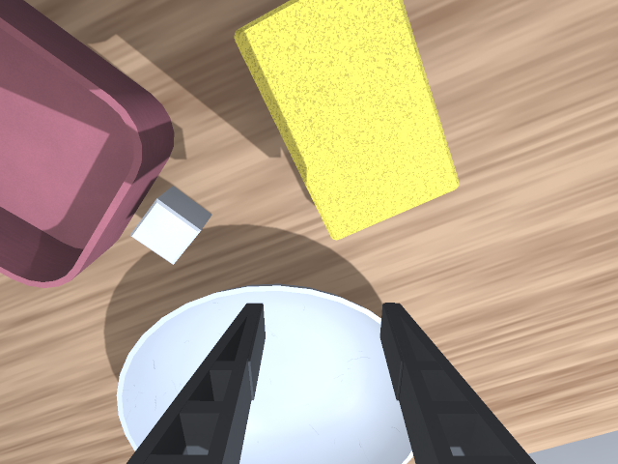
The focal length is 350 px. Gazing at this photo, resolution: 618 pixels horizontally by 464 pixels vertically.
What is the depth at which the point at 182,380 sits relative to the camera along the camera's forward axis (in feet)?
0.80

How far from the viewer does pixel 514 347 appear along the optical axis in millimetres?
256

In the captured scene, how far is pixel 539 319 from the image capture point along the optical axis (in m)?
0.25

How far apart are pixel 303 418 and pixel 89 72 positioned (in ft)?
0.85

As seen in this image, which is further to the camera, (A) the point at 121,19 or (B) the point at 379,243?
(B) the point at 379,243

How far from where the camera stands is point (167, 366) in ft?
0.76

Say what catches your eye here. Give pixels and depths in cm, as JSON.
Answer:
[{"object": "bowl", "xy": [299, 379], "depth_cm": 26.0}, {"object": "cube", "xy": [171, 224], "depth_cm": 18.6}, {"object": "sponge", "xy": [351, 106], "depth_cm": 15.8}]

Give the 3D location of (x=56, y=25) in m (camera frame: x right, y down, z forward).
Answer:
(-0.123, -0.101, 0.172)

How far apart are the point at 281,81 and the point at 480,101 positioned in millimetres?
111

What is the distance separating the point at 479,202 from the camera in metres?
0.21

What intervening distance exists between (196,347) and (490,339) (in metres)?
0.21

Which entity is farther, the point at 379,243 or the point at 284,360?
the point at 284,360

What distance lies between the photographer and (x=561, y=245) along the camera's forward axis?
22.4 cm

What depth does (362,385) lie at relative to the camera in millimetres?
254

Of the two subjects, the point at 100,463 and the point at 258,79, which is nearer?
the point at 258,79

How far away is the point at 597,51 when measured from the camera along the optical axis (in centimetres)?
18.2

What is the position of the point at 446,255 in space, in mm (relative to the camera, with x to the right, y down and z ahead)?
(88, 15, 226)

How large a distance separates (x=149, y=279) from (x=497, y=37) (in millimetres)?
244
